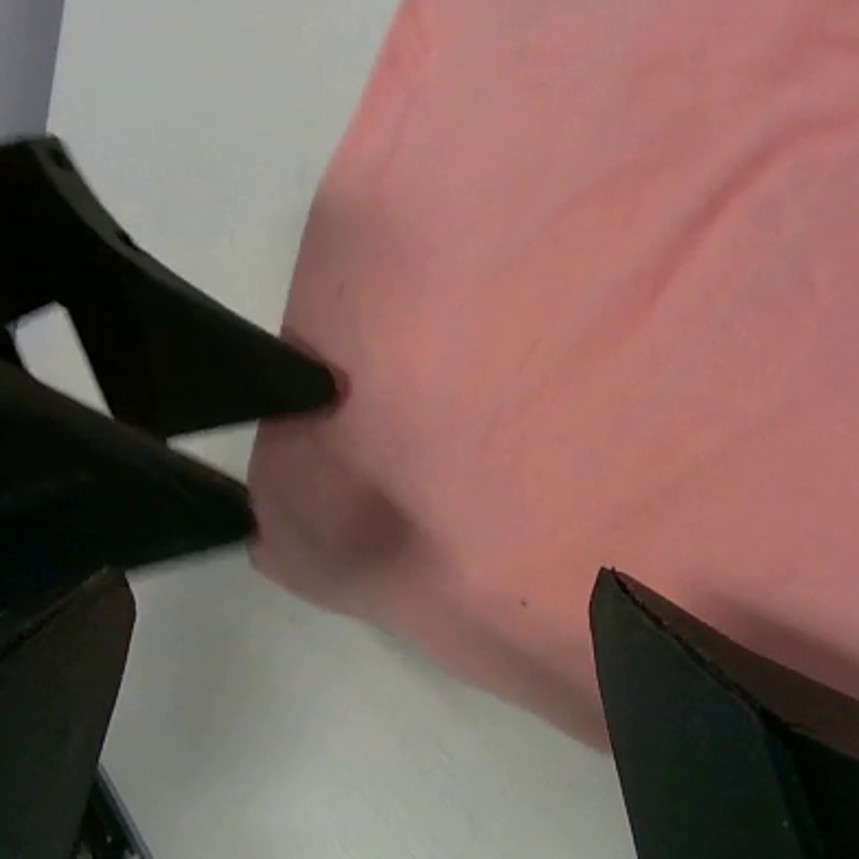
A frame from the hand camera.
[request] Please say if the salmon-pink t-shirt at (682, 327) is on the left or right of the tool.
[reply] right
